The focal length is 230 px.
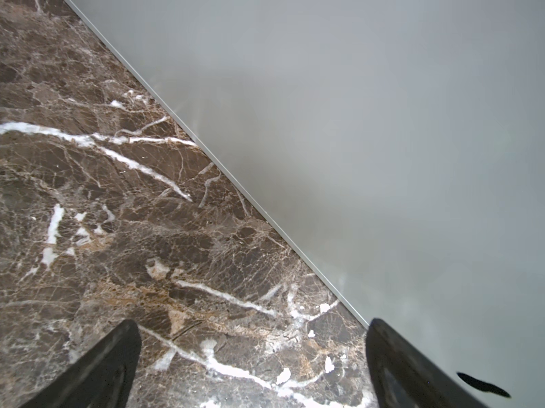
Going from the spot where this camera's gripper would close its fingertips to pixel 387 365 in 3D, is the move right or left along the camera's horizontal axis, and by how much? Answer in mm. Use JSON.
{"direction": "right", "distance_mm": 49}

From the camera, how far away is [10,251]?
0.131 meters

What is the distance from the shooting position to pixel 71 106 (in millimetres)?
169

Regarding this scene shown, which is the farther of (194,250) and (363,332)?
(363,332)

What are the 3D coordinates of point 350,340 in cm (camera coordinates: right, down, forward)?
(6.4, 10.7, 19.9)

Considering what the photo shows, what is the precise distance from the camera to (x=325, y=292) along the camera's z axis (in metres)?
0.203

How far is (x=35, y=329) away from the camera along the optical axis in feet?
0.412

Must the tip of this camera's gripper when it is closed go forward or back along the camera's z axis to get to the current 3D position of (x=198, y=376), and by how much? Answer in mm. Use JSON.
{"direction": "forward", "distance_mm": 57}

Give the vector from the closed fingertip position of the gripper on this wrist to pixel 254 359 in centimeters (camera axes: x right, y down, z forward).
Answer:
(-0.4, 5.6, 7.4)

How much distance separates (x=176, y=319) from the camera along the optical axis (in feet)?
0.510

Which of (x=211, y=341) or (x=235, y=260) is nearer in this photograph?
(x=211, y=341)

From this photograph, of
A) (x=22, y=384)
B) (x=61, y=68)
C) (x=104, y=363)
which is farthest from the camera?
(x=61, y=68)

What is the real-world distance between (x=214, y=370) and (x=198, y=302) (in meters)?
0.043

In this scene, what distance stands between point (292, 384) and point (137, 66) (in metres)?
0.272

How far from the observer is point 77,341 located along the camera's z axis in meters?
0.131

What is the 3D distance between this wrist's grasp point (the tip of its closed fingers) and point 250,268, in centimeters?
9.2

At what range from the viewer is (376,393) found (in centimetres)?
9.1

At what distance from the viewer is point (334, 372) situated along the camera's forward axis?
0.611 ft

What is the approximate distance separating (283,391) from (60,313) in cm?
15.9

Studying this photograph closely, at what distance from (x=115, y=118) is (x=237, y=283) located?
0.532 ft

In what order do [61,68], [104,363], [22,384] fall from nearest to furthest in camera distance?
[104,363], [22,384], [61,68]

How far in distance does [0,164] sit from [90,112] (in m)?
0.068

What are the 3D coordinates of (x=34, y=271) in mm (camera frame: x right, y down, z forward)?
(-153, 41, 133)

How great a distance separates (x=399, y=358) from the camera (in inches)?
3.08

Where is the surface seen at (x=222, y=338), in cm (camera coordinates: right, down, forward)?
(-3.7, 9.1, 16.3)
